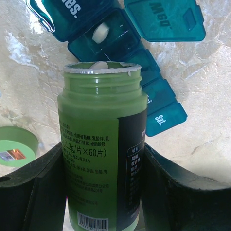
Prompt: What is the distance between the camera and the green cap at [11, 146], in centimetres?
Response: Roughly 18.6 cm

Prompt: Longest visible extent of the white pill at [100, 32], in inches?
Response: Roughly 0.4 in

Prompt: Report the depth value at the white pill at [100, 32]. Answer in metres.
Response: Roughly 0.110 m

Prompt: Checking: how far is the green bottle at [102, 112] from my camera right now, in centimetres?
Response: Roughly 8.3 cm

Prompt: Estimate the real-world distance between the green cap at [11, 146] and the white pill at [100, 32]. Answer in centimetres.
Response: Roughly 14.0 cm

